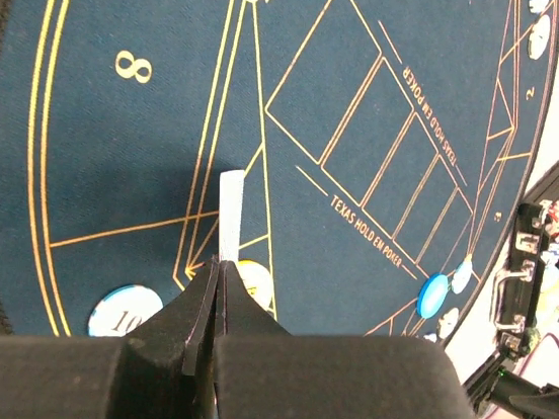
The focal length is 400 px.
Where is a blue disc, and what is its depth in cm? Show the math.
Location: (433, 291)
Edges: (421, 317), (443, 274)
Size in the image = √((443 - 421)² + (317 - 274)²) = 48 px
Actual size ≈ 5.0 cm
Depth = focal length · actual size / size in the image = 400 · 5.0 / 48 = 41.7 cm
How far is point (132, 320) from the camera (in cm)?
20.8
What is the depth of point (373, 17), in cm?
25.1
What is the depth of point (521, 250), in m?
0.530
